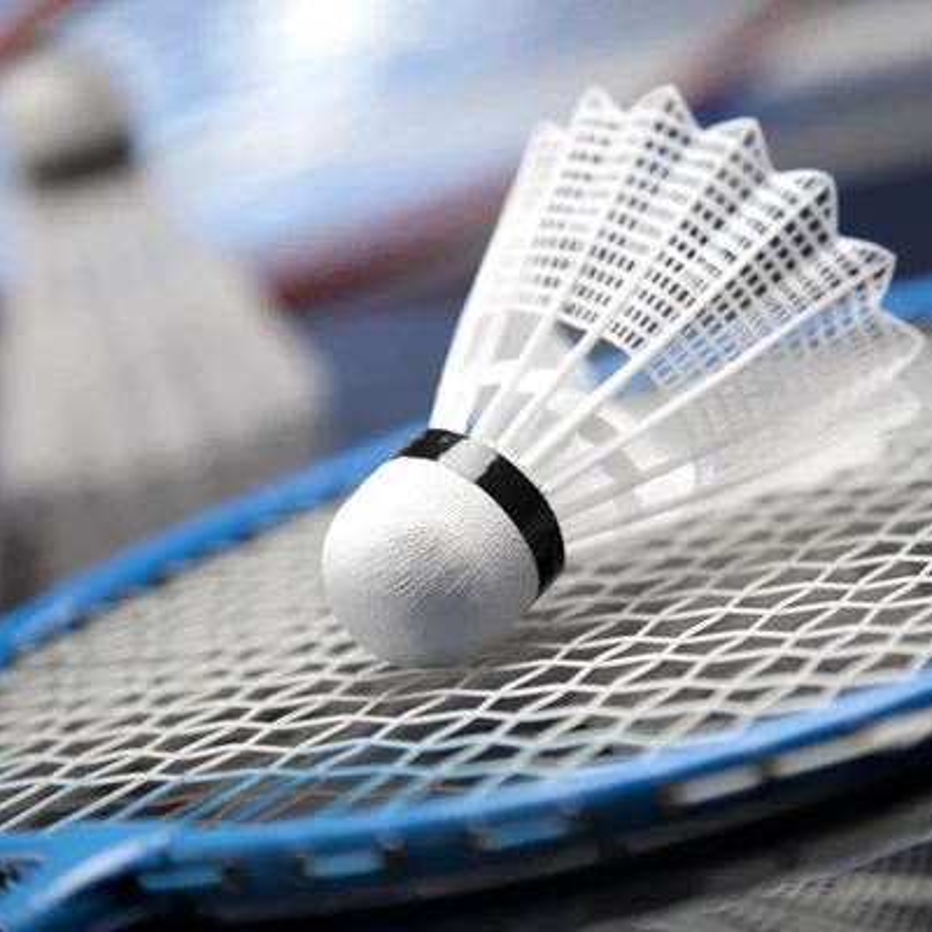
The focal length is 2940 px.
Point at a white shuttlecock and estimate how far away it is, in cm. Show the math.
Location: (620, 373)
Edges: (350, 630), (825, 178)
Size in pixels = sqrt((825 - 350)**2 + (630 - 178)**2) = 656 px
Physical size ~ 8.4 cm
Depth = focal length * physical size / size in pixels = 2940 * 8.4 / 656 = 37.6 cm
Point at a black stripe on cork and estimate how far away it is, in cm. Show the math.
Location: (499, 492)
Edges: (432, 427), (565, 558)
Size in pixels = sqrt((565 - 432)**2 + (558 - 427)**2) = 187 px
Physical size ~ 2.2 cm
Depth = focal length * physical size / size in pixels = 2940 * 2.2 / 187 = 34.6 cm
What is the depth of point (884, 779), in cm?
33.0
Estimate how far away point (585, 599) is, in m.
0.376
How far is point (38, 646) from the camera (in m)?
0.425
